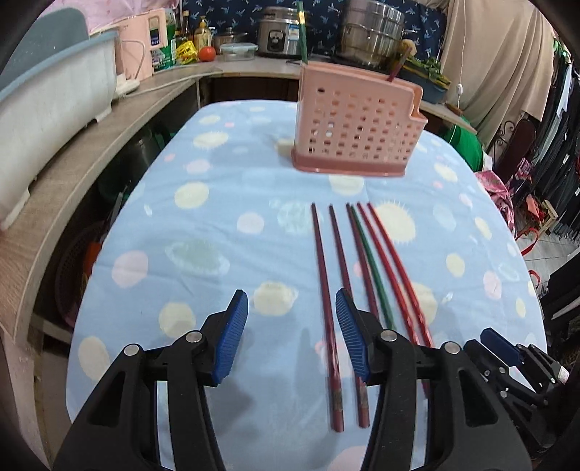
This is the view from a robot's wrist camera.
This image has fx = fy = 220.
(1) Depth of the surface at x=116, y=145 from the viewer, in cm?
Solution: I'd estimate 22.5 centimetres.
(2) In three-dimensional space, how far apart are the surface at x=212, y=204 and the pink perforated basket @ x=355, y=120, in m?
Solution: The distance is about 0.202 metres.
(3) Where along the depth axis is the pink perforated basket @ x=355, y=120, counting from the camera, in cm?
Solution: 24.0 centimetres or so.
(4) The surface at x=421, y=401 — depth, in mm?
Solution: Close to 135 millimetres.
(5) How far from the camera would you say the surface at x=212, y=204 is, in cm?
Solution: That's 25.1 centimetres.
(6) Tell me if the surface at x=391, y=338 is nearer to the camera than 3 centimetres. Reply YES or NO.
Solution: NO
